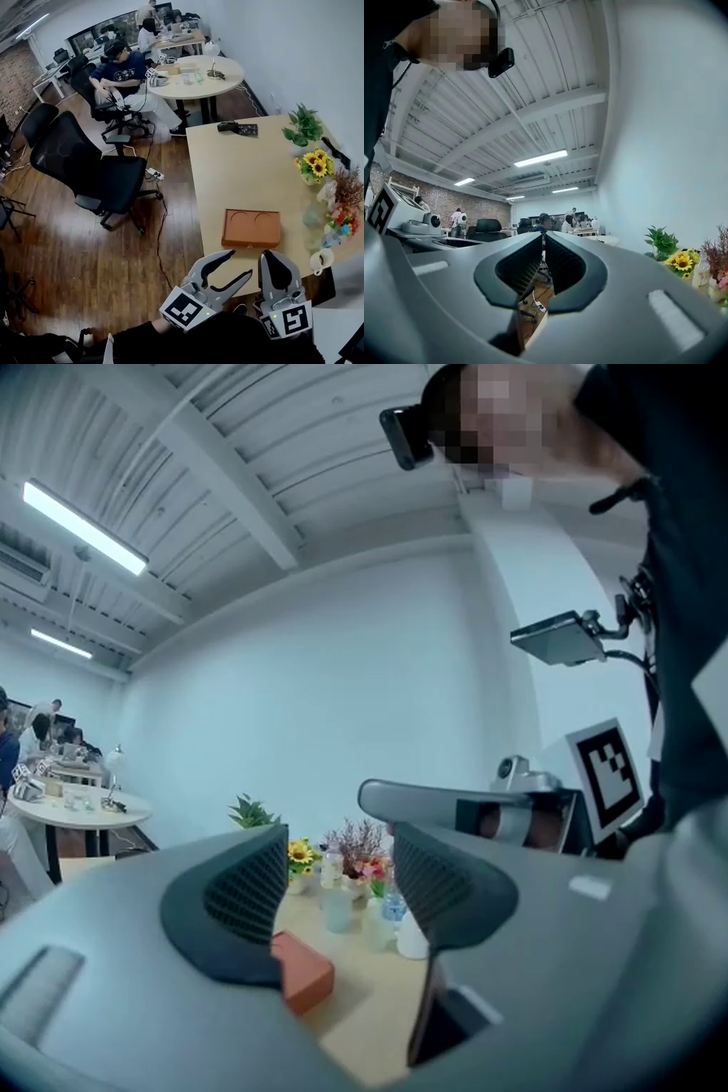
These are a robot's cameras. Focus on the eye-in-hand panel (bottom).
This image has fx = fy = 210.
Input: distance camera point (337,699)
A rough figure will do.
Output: 51 in
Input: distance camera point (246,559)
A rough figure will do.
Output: 64 in
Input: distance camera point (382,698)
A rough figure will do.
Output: 47 in
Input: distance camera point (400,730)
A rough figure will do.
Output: 45 in
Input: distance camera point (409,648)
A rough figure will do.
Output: 47 in
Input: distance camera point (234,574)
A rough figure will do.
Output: 70 in
